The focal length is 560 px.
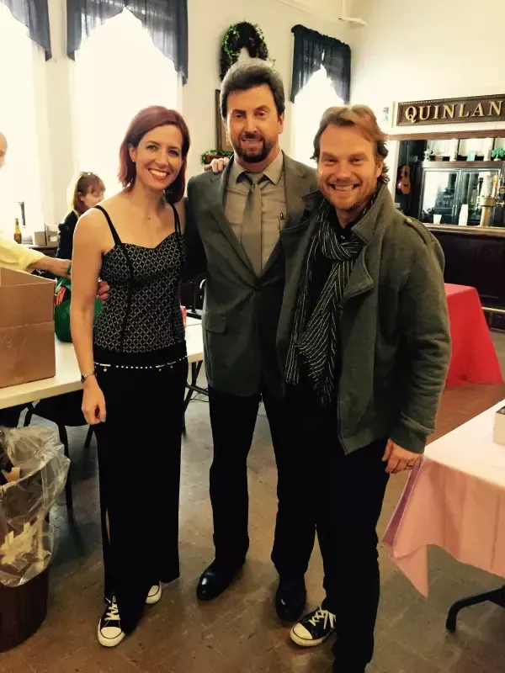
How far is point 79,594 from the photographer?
194 cm

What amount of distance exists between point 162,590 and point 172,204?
131 centimetres

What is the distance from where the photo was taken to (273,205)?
63.4 inches

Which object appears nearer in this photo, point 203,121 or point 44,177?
point 44,177

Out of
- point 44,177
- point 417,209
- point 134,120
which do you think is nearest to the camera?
point 134,120

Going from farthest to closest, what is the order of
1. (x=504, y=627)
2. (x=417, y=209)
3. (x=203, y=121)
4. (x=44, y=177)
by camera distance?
(x=417, y=209), (x=203, y=121), (x=44, y=177), (x=504, y=627)

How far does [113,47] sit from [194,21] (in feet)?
3.45

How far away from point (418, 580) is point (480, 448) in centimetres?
40

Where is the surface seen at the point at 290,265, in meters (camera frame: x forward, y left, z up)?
(1.46, -0.10, 0.18)

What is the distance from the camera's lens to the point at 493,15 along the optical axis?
6.26 meters

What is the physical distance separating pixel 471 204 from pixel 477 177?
320 mm

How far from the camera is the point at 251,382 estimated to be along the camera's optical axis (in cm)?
168

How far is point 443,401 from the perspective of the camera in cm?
387

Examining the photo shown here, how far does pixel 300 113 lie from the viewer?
22.9 feet

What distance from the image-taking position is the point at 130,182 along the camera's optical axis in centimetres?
155

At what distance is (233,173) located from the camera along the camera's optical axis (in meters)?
1.65

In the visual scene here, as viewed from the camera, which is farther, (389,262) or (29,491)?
(29,491)

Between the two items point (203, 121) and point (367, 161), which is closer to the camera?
point (367, 161)

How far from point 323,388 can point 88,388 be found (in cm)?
65

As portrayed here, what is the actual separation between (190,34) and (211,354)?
16.2ft

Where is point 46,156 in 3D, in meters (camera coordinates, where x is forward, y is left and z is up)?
(4.67, 1.70, 1.49)

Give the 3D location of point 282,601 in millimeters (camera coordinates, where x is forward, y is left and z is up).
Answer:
(1851, -98, -868)

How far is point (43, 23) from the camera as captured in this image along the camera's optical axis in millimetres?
4289
